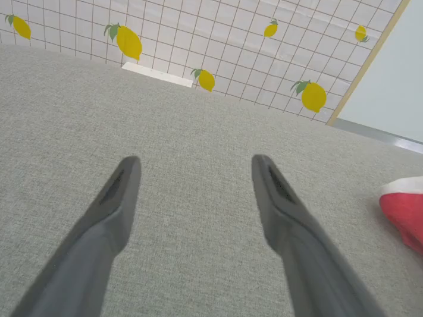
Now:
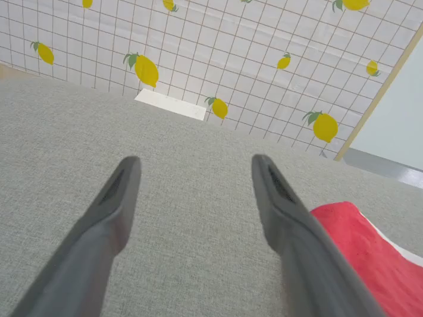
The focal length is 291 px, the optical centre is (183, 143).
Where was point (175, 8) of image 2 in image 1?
out of view
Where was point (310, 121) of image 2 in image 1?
[299, 91]
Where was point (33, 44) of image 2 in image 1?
[8, 17]
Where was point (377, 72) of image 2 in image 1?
[366, 38]
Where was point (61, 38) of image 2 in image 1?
[37, 10]
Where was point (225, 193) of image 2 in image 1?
[208, 154]
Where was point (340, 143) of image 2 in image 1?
[328, 112]
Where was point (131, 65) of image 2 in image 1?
[112, 37]
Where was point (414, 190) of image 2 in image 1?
[403, 150]
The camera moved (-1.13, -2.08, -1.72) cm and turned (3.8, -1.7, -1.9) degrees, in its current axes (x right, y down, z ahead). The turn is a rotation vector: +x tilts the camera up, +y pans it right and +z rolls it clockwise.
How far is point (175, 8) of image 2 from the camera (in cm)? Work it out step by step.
In image 1: out of view, so can't triangulate
Estimated depth: about 78.9 cm
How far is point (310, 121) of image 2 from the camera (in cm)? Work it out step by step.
In image 1: (299, 91)
Lens distortion: small
Corrected for the turn = (299, 91) rotated by (-3.8, 1.7, 1.9) degrees = (309, 114)
Parallax in y = 114 - 121 = -7 px, too small to triangulate
Estimated depth: about 89.3 cm
